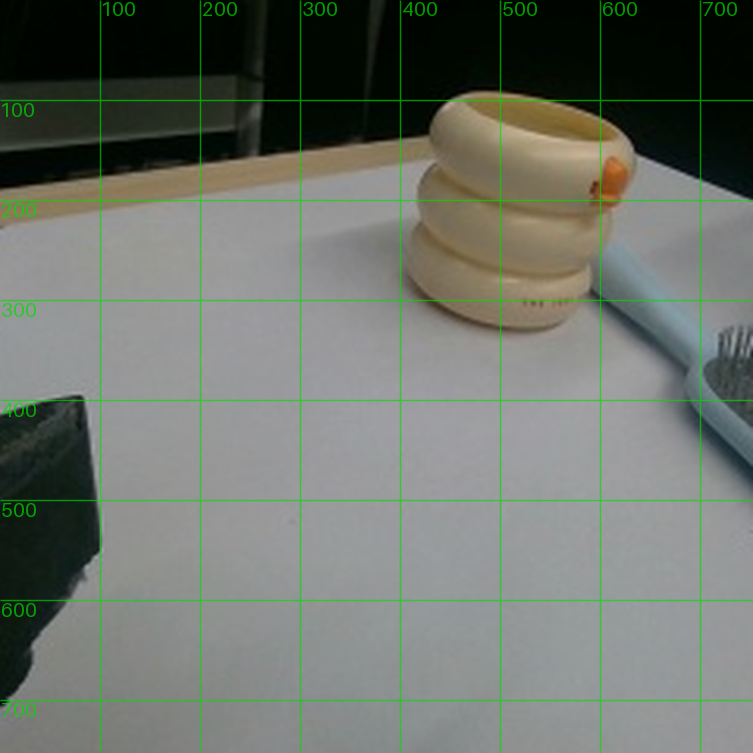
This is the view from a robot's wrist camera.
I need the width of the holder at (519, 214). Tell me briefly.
96 mm wide.
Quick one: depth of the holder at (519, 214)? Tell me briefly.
Maybe 318 mm.
